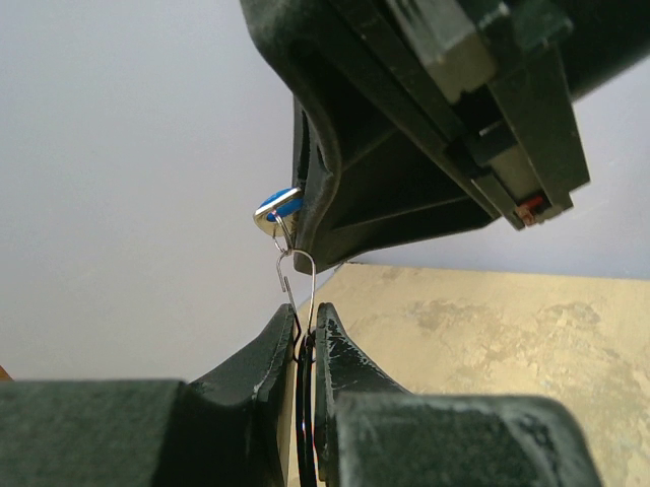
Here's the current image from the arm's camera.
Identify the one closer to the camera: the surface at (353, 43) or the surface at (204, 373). the surface at (353, 43)
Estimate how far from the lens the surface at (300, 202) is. around 5.3 inches
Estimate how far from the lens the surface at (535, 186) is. around 4.0 inches
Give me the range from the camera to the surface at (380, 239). around 6.0 inches
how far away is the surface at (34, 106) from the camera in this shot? around 21.0 inches
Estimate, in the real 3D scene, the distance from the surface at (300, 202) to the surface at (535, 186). around 2.8 inches
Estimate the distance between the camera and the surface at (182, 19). around 27.1 inches
